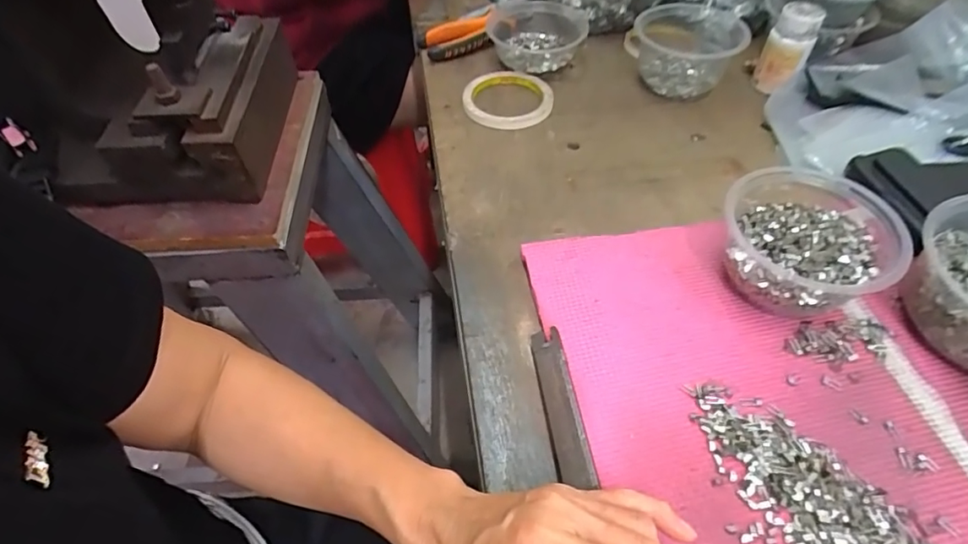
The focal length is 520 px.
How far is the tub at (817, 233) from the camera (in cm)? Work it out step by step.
Edge pixels: (724, 244), (912, 244)
Actual size ≈ 13.8 cm
Size in pixels = 912 - 724 = 188 px
Depth = focal length · actual size / size in pixels = 520 · 13.8 / 188 = 38.2 cm
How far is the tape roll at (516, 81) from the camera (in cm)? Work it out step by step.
Edge pixels: (462, 100), (554, 100)
Actual size ≈ 10.2 cm
Size in pixels = 554 - 462 = 92 px
Depth = focal length · actual size / size in pixels = 520 · 10.2 / 92 = 57.7 cm
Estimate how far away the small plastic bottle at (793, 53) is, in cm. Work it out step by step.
Edge pixels: (811, 2), (764, 94)
Actual size ≈ 11.0 cm
Size in pixels = √((811 - 764)² + (94 - 2)²) = 103 px
Depth = focal length · actual size / size in pixels = 520 · 11.0 / 103 = 55.5 cm
